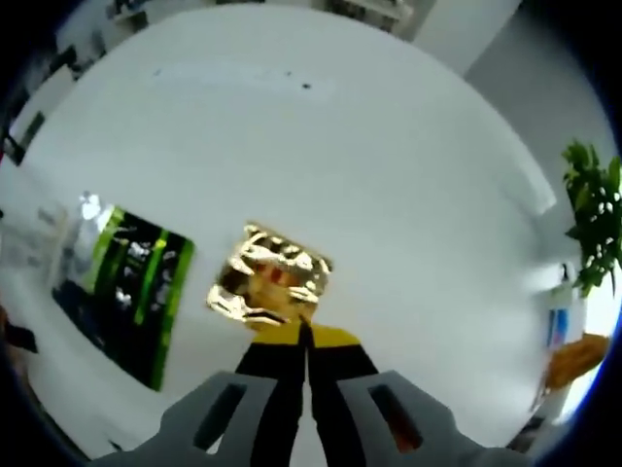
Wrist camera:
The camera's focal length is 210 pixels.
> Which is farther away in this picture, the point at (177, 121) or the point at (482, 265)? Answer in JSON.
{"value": "point at (482, 265)"}
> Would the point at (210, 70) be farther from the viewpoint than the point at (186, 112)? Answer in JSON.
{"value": true}
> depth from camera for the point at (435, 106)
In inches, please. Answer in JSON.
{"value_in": 10}
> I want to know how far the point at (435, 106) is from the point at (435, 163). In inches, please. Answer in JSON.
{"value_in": 7}
